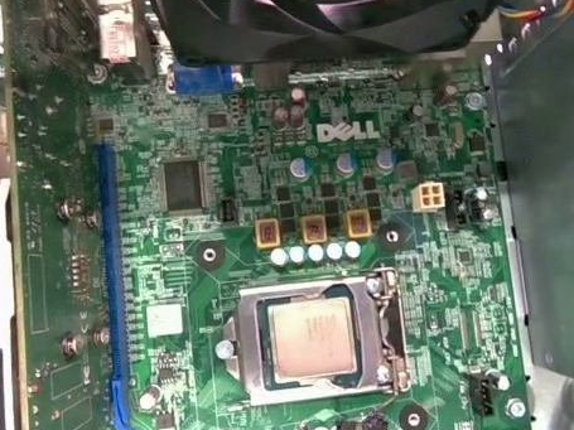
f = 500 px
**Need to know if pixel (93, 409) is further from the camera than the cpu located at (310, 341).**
No.

